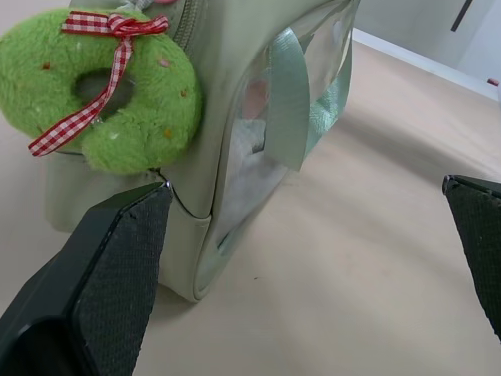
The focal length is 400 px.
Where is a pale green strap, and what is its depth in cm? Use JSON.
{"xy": [297, 125], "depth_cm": 20.1}
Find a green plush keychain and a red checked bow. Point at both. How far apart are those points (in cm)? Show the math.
Green plush keychain: at (132, 128), depth ≈ 13.6 cm
Red checked bow: at (79, 23), depth ≈ 12.5 cm
Gap across the image ≈ 3.5 cm
Depth gap = 13.6 - 12.5 = 1.1 cm
Total distance = √(gap across the image² + depth gap²) = √(3.5² + 1.1²) = 3.7 cm
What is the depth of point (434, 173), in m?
0.399
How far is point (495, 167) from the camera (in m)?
0.454
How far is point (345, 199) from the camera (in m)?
0.320
